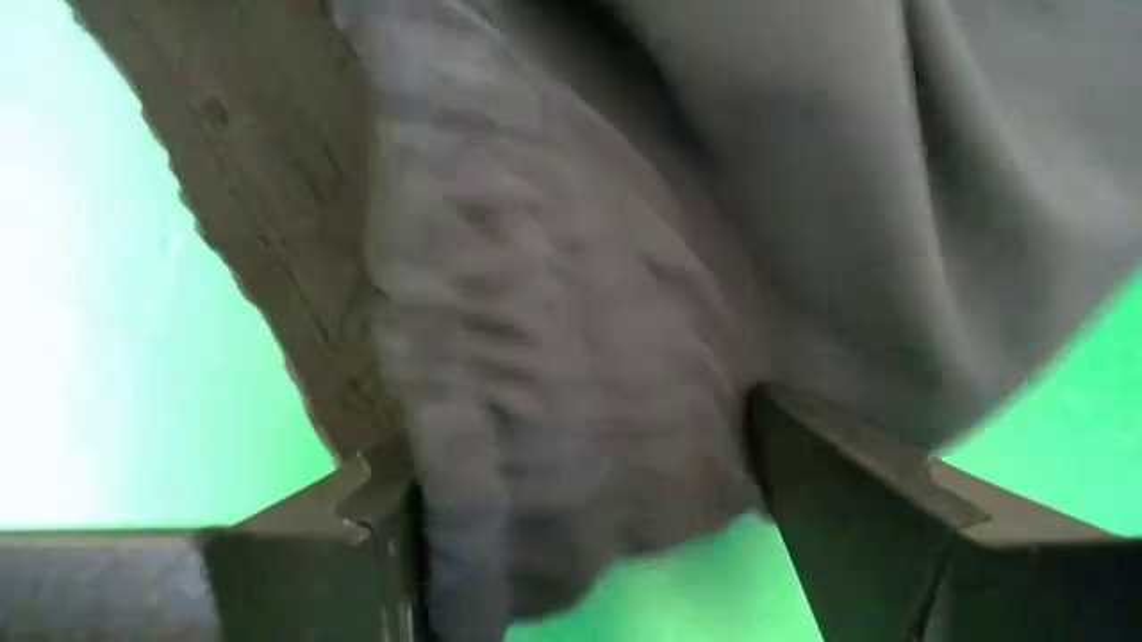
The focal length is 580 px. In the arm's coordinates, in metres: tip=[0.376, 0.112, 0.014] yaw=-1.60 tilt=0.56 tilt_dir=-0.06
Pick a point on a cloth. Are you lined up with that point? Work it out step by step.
Cloth: pixel (571, 357)
Spot straight below the gripper: (623, 418)
Gap right in the image ~ -0.011 m
Gap up in the image ~ 0.009 m
Image right, in the arm's axes = (cos(yaw), sin(yaw)) = (cos(-1.60), sin(-1.60)) = (-0.029, -1.000)
Image up, in the arm's axes = (-sin(yaw), cos(yaw)) = (1.000, -0.029)
Move = gap right * image right + gap up * image up = -0.011 * (-0.029, -1.000) + 0.009 * (1.000, -0.029) = (0.009, 0.011) m
Goal = tip + move = (0.376, 0.112) + (0.009, 0.011) = (0.385, 0.123) m
Length of the move = sqrt(0.009**2 + 0.011**2) = 0.014 m
Lined up (within 0.02 m)? 0.014 < 0.02, so yes
